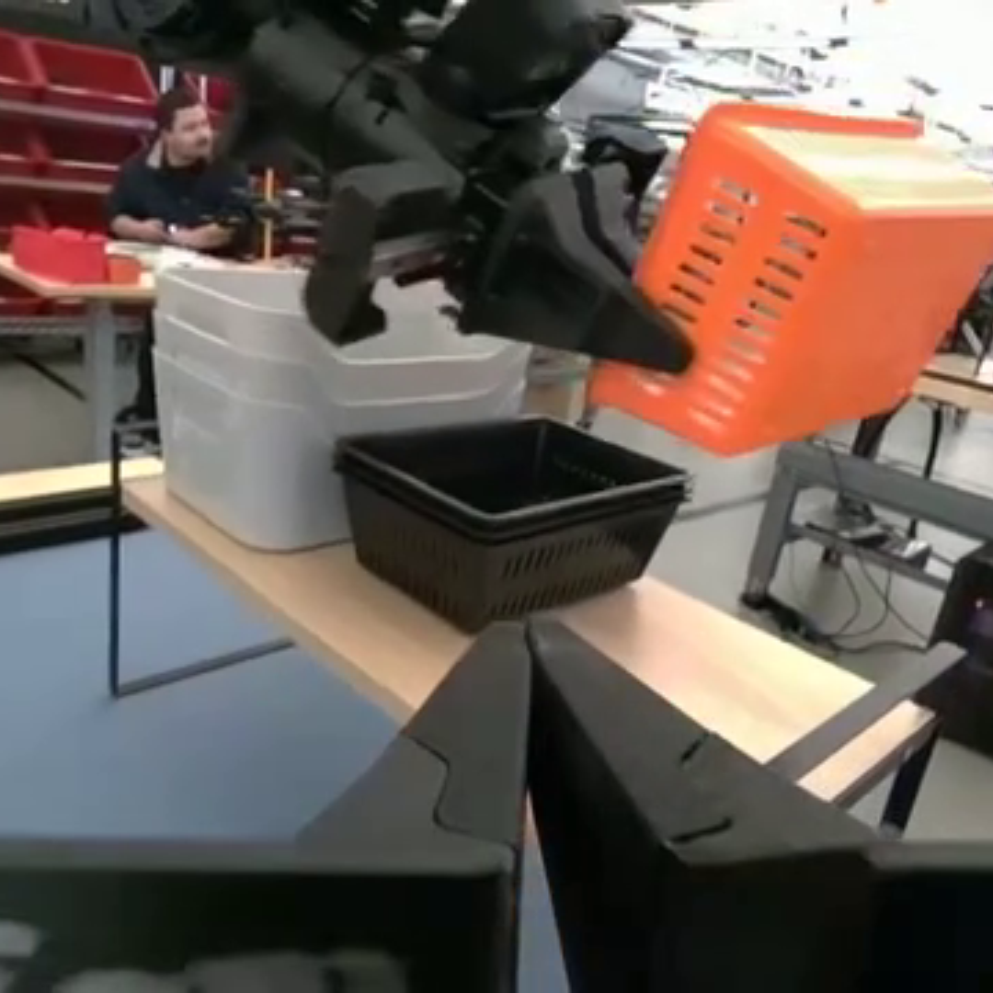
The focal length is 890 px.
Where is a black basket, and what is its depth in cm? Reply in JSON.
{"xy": [522, 542], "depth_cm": 38.5}
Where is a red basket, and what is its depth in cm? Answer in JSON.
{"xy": [100, 81], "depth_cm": 360.5}
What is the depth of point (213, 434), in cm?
45.3
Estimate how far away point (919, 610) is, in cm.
299.0
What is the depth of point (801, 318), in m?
0.28
